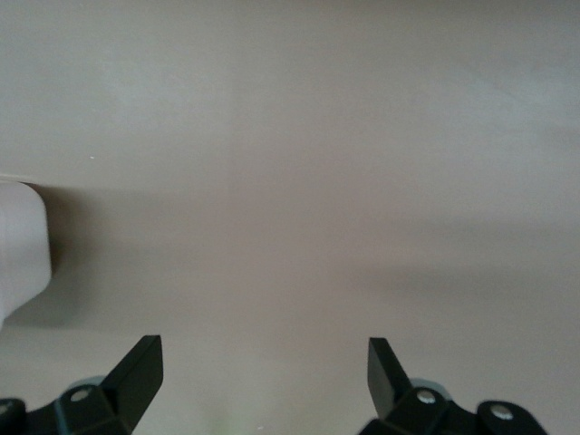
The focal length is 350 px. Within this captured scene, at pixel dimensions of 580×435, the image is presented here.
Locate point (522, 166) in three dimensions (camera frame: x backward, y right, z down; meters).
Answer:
(-0.523, 0.346, -0.079)

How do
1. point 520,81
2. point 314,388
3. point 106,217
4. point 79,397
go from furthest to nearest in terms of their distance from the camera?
1. point 314,388
2. point 106,217
3. point 520,81
4. point 79,397

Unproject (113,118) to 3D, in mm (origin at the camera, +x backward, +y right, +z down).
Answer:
(-539, -276, -156)

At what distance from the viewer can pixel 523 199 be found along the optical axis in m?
0.534

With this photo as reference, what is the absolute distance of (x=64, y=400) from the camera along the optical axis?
0.119 m

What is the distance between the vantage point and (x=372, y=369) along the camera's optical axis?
0.458ft

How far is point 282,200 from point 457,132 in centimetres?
28.1

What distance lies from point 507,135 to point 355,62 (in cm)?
24.9

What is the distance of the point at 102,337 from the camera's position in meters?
0.627

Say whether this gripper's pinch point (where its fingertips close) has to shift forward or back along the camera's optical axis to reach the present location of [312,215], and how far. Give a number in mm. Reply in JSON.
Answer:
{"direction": "forward", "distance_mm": 393}

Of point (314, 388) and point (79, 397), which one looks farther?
point (314, 388)

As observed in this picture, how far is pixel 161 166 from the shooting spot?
21.73 inches

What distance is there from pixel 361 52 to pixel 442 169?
21.2 centimetres

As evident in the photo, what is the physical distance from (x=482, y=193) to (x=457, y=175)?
50 mm

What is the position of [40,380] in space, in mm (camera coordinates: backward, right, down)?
(-654, -474, 304)

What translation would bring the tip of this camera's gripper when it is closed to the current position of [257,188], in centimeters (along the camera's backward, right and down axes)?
(-38.8, -4.3, -10.8)

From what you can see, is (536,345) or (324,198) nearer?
(324,198)

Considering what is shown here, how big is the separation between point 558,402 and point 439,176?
0.461 m

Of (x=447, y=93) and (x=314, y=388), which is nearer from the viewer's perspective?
(x=447, y=93)

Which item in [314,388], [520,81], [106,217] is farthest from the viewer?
[314,388]

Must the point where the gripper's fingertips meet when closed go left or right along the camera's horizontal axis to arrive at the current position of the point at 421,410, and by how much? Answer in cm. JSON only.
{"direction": "right", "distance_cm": 4.8}

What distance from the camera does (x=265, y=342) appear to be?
0.612 meters

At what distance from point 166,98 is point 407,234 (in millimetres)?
427

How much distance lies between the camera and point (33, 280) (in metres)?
0.546

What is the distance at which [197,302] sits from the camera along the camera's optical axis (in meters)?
0.602

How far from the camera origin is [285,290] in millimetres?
588

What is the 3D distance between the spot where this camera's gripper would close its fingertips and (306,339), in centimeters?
46.8
